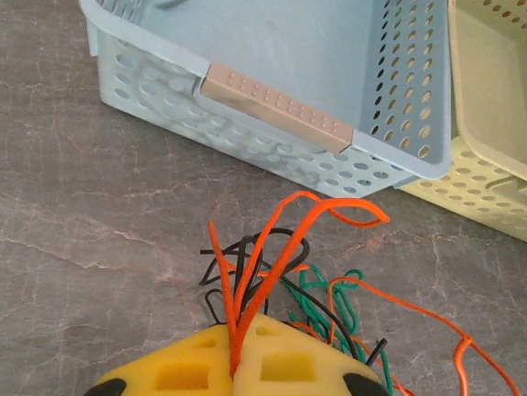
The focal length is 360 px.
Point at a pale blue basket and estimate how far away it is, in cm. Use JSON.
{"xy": [357, 50], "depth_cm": 32.8}
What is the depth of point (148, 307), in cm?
20.4
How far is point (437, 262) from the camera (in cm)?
28.4
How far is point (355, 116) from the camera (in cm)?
30.0
